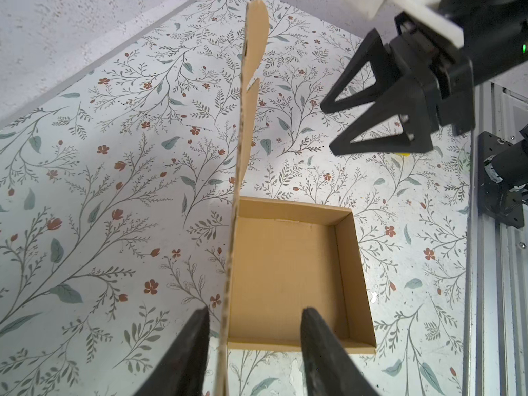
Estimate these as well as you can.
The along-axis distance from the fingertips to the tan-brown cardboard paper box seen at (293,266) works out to 0.16 metres.
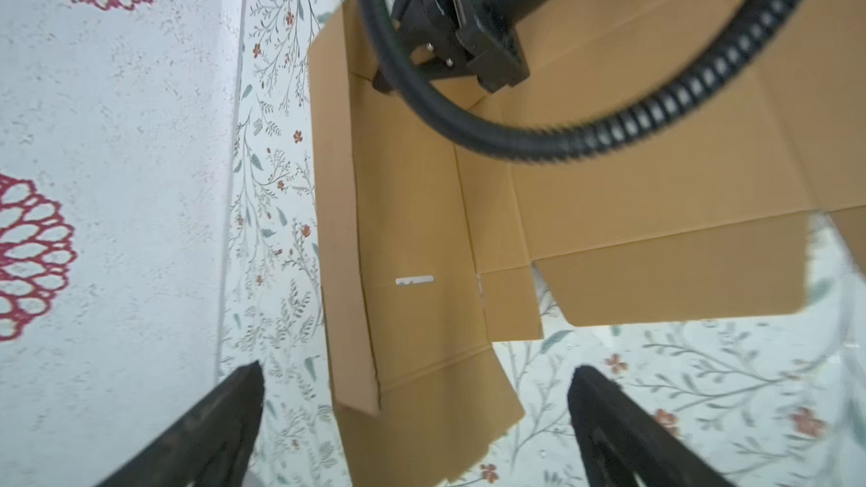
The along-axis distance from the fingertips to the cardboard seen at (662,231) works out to 0.11 metres.
